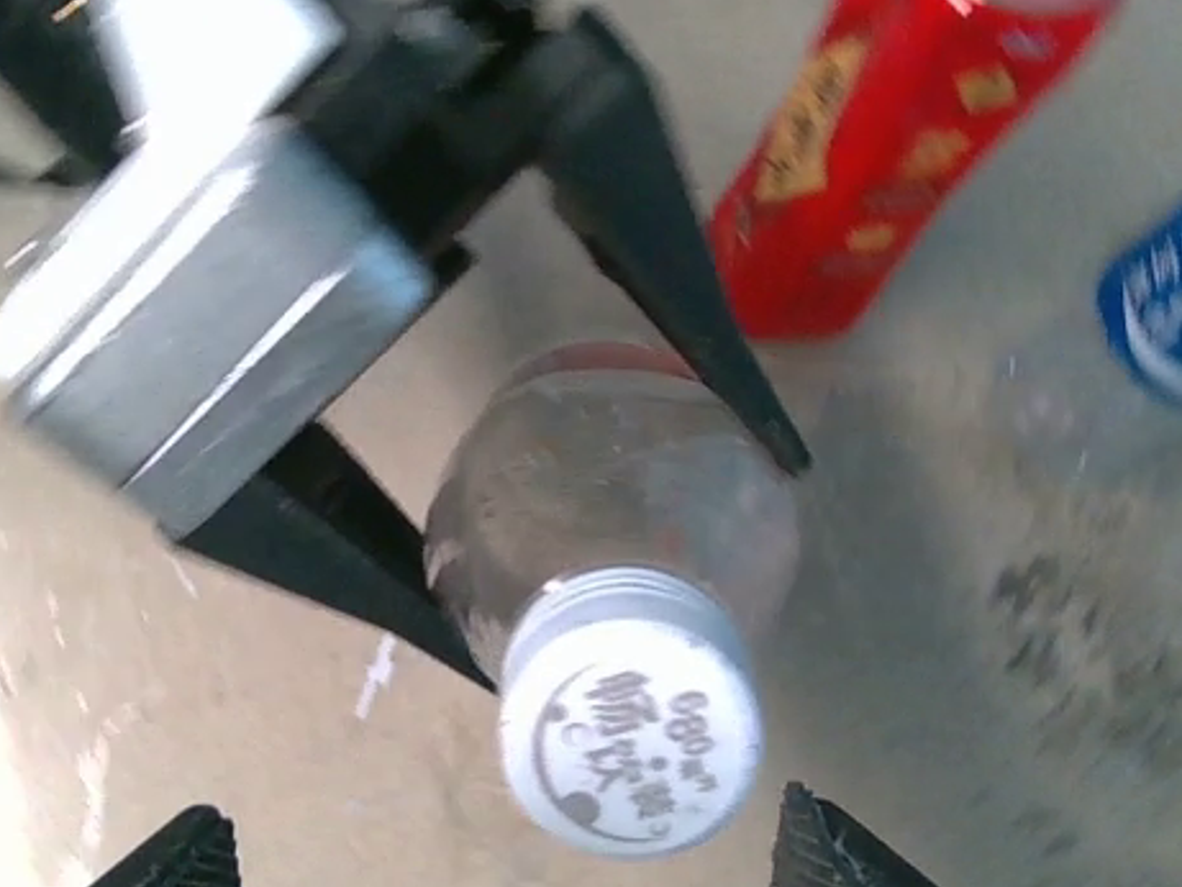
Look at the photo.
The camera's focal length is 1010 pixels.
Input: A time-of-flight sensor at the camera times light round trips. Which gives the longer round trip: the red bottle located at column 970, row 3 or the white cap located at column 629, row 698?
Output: the red bottle
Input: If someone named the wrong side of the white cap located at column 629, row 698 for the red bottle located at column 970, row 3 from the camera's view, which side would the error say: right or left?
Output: left
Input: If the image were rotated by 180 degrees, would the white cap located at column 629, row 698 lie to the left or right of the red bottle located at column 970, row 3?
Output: right
